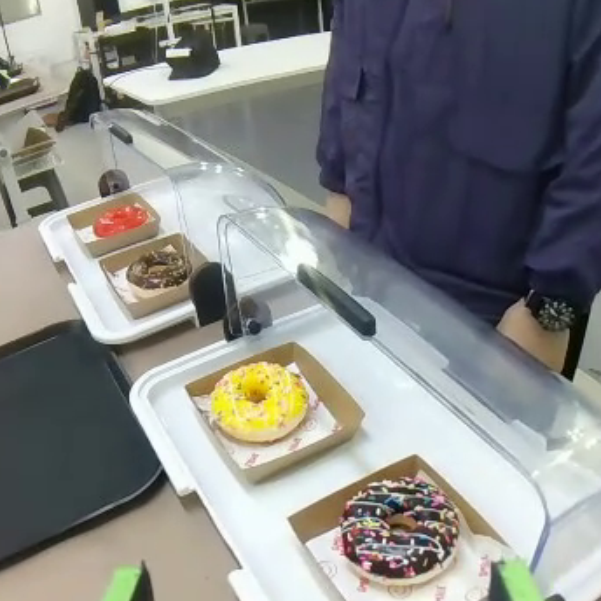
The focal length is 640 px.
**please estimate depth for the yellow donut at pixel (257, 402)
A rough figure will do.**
0.59 m

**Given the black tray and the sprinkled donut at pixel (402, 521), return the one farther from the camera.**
the black tray

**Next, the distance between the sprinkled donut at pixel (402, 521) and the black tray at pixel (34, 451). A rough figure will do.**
0.39 m

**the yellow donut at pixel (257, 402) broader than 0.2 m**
no

